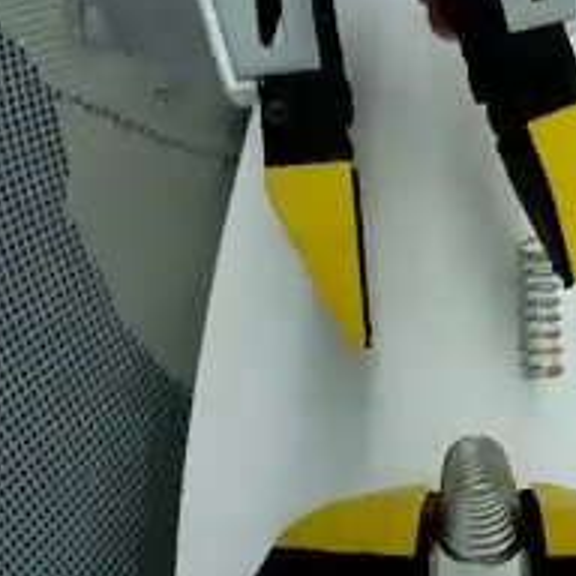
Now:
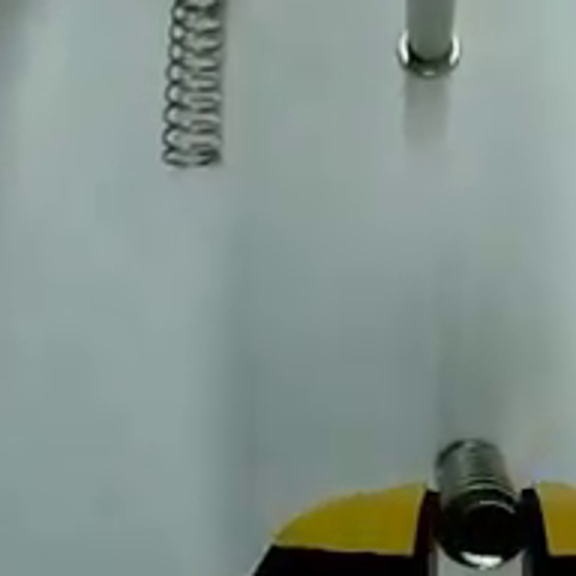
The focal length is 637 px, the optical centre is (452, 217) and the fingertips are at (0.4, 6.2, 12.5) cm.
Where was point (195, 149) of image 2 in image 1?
[543, 365]
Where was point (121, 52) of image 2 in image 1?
[479, 293]
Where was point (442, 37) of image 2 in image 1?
out of view
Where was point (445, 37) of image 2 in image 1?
out of view
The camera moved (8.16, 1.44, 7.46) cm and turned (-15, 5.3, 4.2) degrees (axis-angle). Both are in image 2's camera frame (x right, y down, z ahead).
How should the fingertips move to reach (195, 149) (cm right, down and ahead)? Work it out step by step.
Match in image 1: (543, 365)
Lens distortion: large, but it has little effect on this depth
With the camera's turn undone = (543, 365) rotated by (15, -5.3, -4.2) degrees = (486, 190)
Shift in x = 486 - 195 = 291 px
Pixels from centre = 486 - 452 = 34 px
Depth = (focal length * move right - pixels from centre * move ahead) / shift = (637 * 8.16 - 34 * 7.46) / 291 = (5197.92 - 253.64) / 291 = 4944.28 / 291 = 17.0 cm
Right of the camera ~ -7.3 cm
Down from the camera ~ -1.9 cm
From the fingertips = (right, down, depth) - fingertips = (-7.3, -1.9, 17.0) - (0.4, 6.2, 12.5) = (-7.7, -8.1, 4.5) cm
Would the fingertips close on that exact spot? no
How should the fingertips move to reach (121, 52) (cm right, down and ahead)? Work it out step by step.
Match in image 1: (479, 293)
Lens distortion: too large to triangulate
Estimated depth ~ 16.9 cm
Right of the camera ~ -10.0 cm
Down from the camera ~ -5.0 cm
From the fingertips = (right, down, depth) - fingertips = (-10.0, -5.0, 16.9) - (0.4, 6.2, 12.5) = (-10.4, -11.2, 4.4) cm
Would the fingertips close on that exact spot? no
